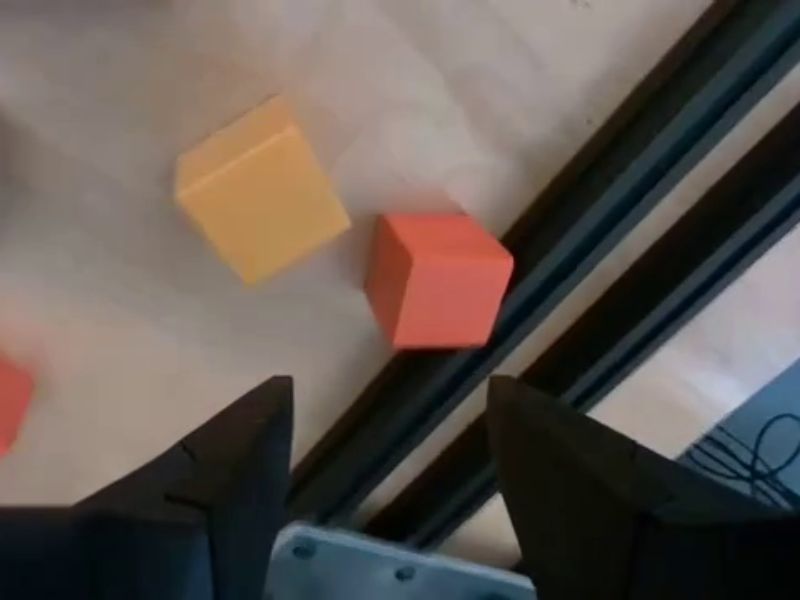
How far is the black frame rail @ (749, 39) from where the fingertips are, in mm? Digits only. 140
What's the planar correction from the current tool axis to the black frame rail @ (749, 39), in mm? 100 right, 72 up
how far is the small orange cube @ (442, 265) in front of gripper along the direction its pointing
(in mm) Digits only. 45
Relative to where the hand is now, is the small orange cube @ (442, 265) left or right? right
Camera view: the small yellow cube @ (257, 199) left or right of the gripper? left
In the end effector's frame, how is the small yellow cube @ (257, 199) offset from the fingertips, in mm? 29 left, 35 up, 27 forward
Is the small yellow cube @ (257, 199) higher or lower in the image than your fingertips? higher
